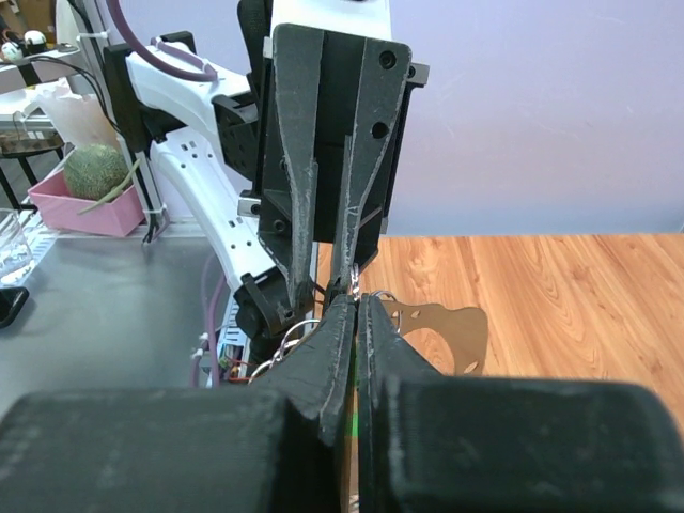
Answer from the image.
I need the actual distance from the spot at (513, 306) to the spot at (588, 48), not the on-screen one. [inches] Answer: About 15.7 inches.
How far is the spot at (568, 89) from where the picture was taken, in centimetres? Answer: The depth is 70.0 centimetres.
